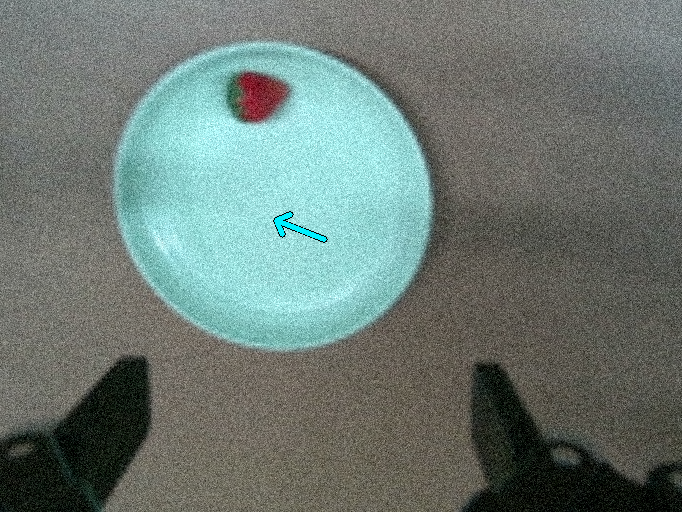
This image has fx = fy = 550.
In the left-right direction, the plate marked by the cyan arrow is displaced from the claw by 37 millimeters to the left.
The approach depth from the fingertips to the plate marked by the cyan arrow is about 206 millimeters.
